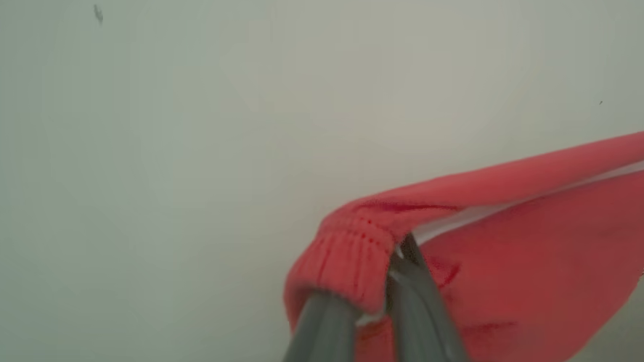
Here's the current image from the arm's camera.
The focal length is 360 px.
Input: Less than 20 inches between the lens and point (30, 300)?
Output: yep
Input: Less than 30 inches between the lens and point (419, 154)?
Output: yep
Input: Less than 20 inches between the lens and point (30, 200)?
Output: yep
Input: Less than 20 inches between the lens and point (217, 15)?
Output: yep
